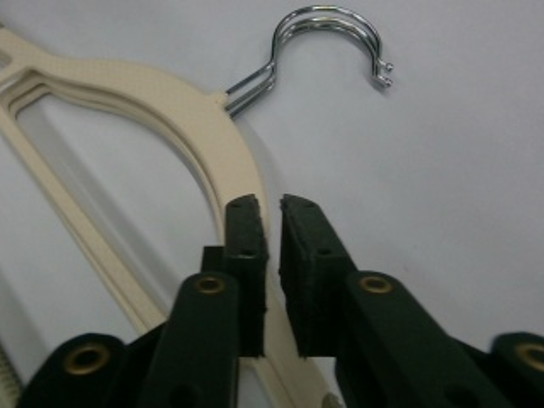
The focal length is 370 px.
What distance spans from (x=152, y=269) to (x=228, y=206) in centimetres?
5.1

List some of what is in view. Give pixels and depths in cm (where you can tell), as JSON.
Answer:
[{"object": "table", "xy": [490, 170], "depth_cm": 15.1}, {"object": "chrome wire hook", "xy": [274, 51]}]

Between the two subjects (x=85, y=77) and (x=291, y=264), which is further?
(x=85, y=77)

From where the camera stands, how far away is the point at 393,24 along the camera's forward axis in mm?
182

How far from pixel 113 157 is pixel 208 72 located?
0.06 m

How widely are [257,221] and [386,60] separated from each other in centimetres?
12.1

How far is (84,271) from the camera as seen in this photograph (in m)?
0.13

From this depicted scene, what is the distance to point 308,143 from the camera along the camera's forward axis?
155 mm

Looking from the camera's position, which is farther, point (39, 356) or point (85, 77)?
point (85, 77)

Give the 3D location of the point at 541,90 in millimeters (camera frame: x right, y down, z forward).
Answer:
(113, -48, 167)

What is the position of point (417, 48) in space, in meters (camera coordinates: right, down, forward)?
(0.066, -0.072, 0.176)

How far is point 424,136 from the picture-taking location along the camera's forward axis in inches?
6.17

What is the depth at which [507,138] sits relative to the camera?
0.16 m

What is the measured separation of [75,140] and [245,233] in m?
0.11

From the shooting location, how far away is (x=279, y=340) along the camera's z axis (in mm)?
99

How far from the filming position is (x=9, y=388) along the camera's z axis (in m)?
0.09

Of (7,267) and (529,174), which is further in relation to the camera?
(529,174)

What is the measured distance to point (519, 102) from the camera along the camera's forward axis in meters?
0.16
